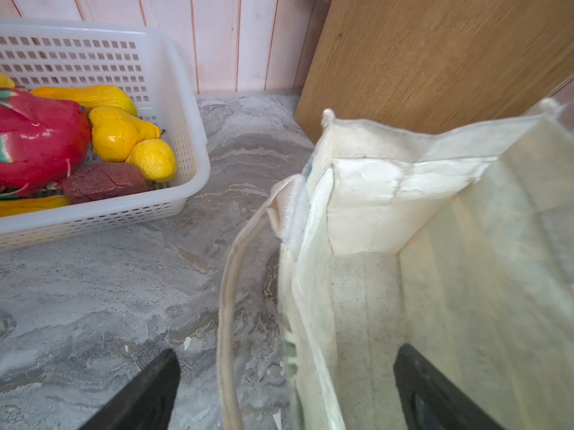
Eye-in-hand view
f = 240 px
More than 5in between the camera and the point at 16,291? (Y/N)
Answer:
Y.
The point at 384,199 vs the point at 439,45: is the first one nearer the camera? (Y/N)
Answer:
Y.
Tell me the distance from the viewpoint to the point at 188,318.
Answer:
11.4in.
